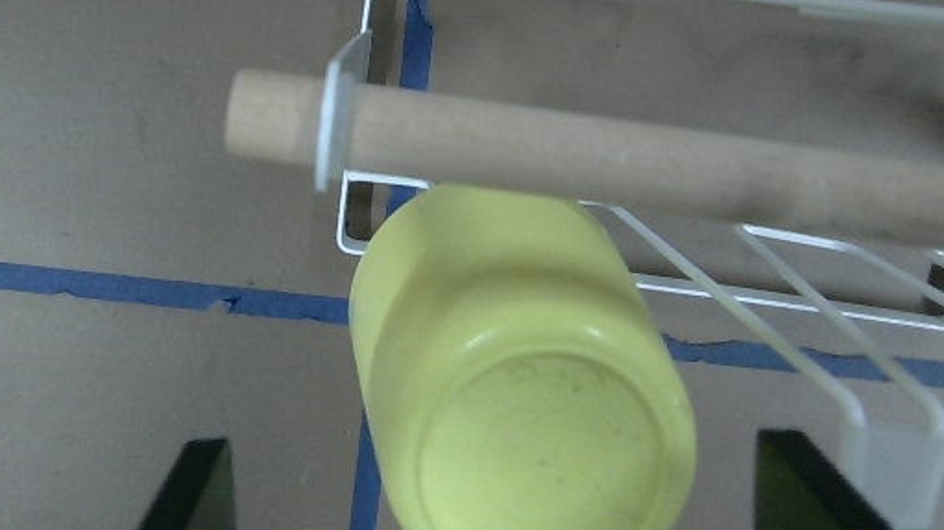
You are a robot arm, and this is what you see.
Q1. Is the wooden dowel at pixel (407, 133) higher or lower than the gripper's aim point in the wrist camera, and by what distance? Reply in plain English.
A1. In the tool frame, the up-or-down offset from the tool line to the wooden dowel at pixel (407, 133) is 0.063 meters up.

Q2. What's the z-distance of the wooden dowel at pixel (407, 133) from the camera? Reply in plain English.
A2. The wooden dowel at pixel (407, 133) lies at roughly 0.125 meters from the camera.

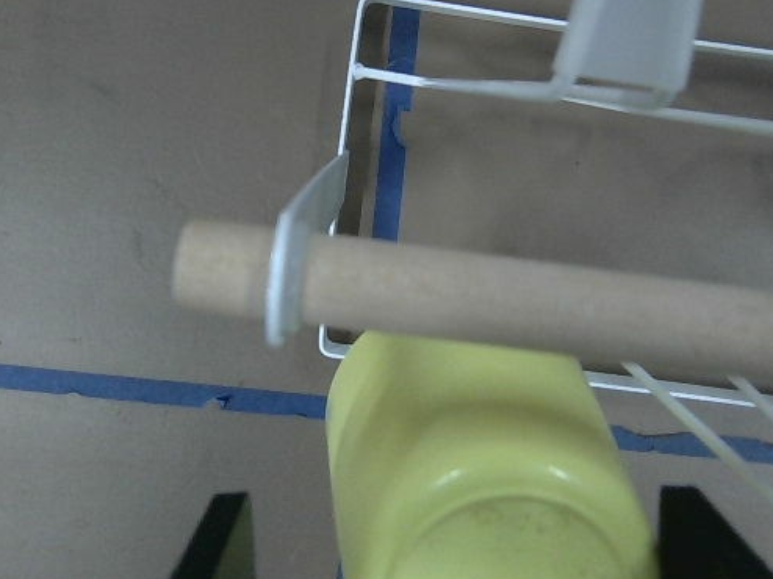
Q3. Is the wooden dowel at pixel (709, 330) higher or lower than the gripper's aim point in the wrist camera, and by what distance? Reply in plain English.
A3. In the tool frame, the up-or-down offset from the tool line to the wooden dowel at pixel (709, 330) is 0.052 meters up.

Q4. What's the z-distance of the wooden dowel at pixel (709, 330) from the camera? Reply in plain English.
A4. The wooden dowel at pixel (709, 330) lies at roughly 0.104 meters from the camera.

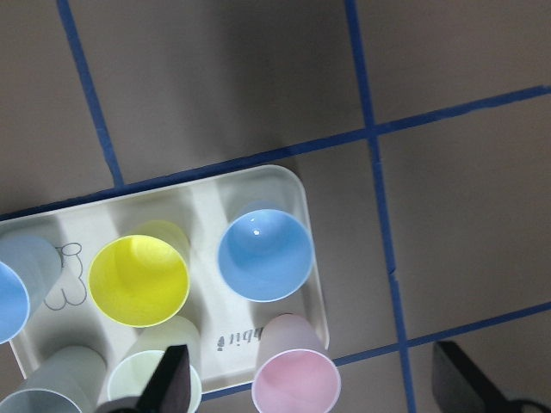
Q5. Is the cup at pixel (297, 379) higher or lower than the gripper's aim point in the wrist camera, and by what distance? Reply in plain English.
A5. In the tool frame, the up-or-down offset from the tool line to the cup at pixel (297, 379) is 0.118 meters down.

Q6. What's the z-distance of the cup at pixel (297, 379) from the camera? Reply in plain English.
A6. The cup at pixel (297, 379) lies at roughly 0.359 meters from the camera.

